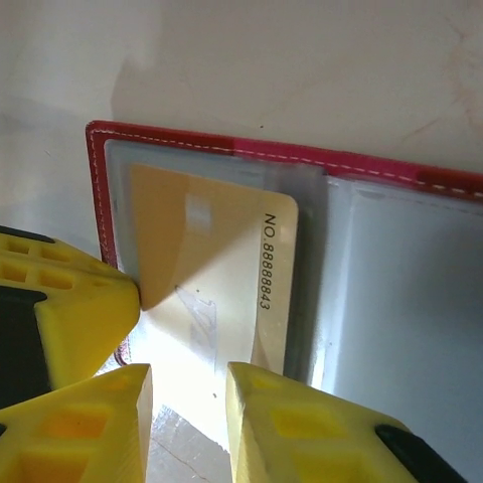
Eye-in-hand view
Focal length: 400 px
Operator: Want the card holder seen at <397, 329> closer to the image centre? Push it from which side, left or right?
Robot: Right
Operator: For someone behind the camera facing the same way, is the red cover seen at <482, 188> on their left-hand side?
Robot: No
